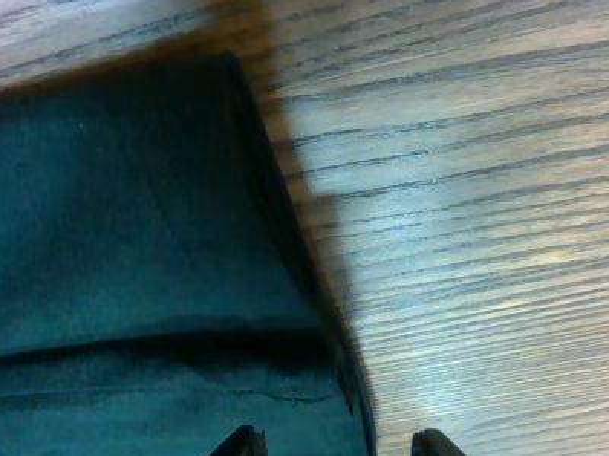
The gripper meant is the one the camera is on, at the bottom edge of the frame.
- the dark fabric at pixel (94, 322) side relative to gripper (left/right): left
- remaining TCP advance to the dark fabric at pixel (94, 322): 2.2 inches
